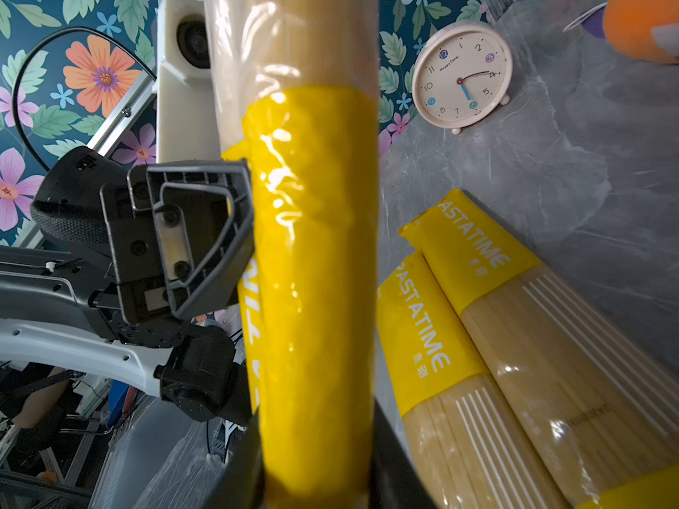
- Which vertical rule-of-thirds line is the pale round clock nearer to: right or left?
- right
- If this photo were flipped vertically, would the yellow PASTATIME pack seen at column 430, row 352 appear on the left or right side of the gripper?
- right
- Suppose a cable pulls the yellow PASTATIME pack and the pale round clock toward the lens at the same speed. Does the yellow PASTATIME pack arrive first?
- yes
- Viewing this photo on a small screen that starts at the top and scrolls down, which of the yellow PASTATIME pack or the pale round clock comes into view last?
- the yellow PASTATIME pack
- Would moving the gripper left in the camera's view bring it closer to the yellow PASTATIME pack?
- no
